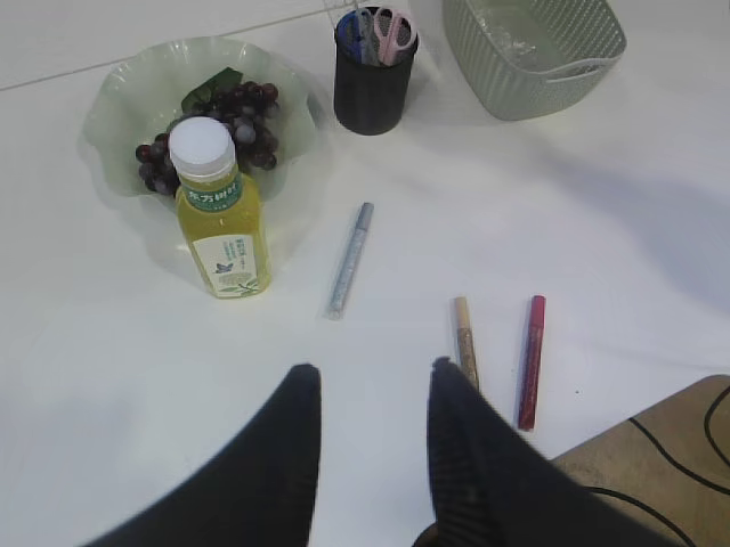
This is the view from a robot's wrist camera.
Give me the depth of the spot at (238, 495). ~7.2 centimetres
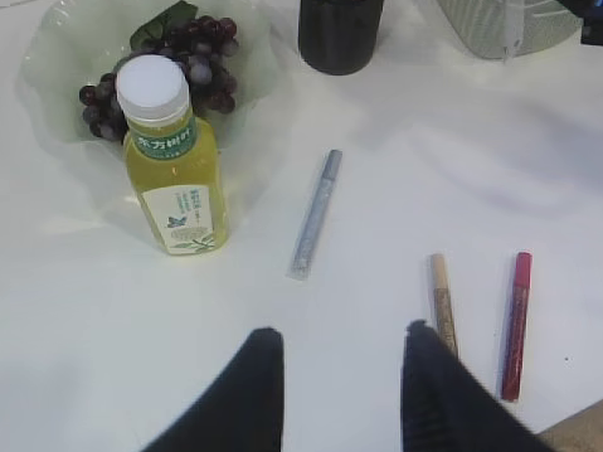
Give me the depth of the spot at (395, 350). ~50.8 centimetres
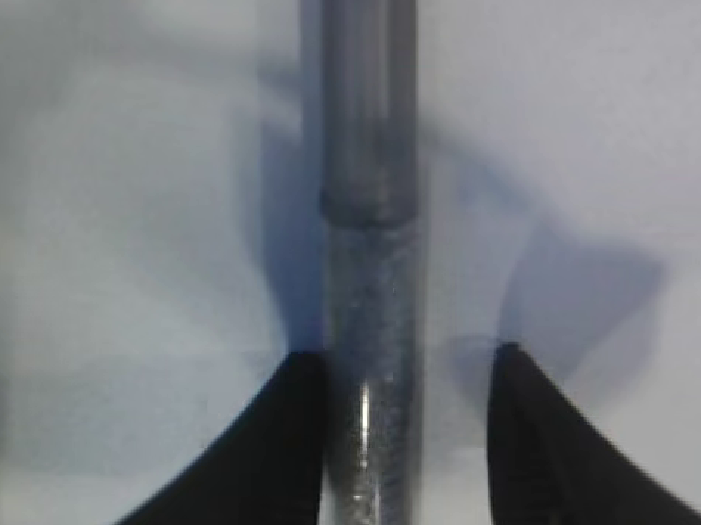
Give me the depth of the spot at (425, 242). ~10.9 centimetres
